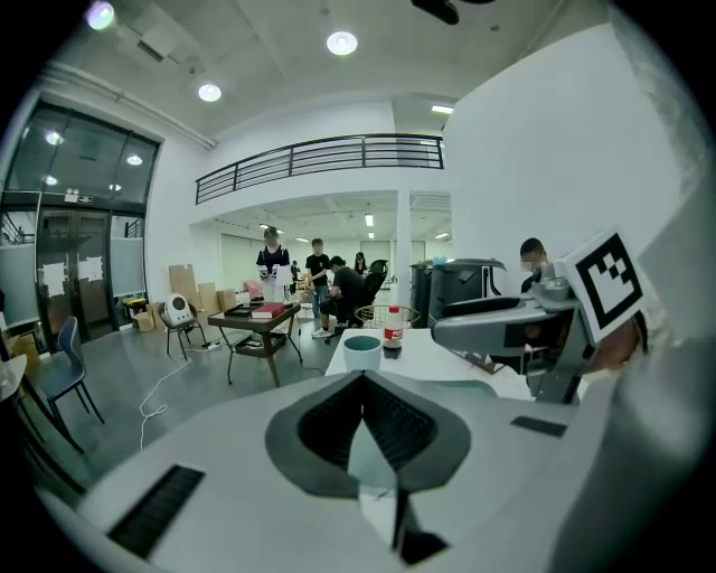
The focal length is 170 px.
How far off is the spot at pixel (396, 158) from whoever took this picture? Use a full sentence. Answer: The picture puts the spot at pixel (396, 158) at a depth of 2.76 m.
Who's farther from the camera here, the spot at pixel (219, 284) or the spot at pixel (252, 177)? Use a full sentence. Answer: Measured from the camera, the farther of the spot at pixel (219, 284) and the spot at pixel (252, 177) is the spot at pixel (219, 284).
What's the z-distance of the spot at pixel (389, 200) from the camera? Use a full sentence. Answer: In this image, the depth of the spot at pixel (389, 200) is roughly 3.71 m.
depth check: the spot at pixel (216, 180) beyond the spot at pixel (440, 251)? Answer yes or no. Answer: No
Looking at this photo, what's the depth of the spot at pixel (351, 198)? Use a full sentence. Answer: The distance between the lens and the spot at pixel (351, 198) is 3.44 m.
I'd like to know the distance between the spot at pixel (216, 180) and the spot at pixel (219, 284). Use a full sentence. Answer: Measured point to point, the spot at pixel (216, 180) and the spot at pixel (219, 284) are 3.21 m apart.
The spot at pixel (440, 251) from the spot at pixel (351, 198), distance? Use a full sentence. Answer: A string stretched from the spot at pixel (440, 251) to the spot at pixel (351, 198) would measure 4.59 m.
Let me check the distance from the spot at pixel (389, 200) to the spot at pixel (396, 158). Reply in plain English. Answer: Straight-line distance, the spot at pixel (389, 200) to the spot at pixel (396, 158): 1.05 m.
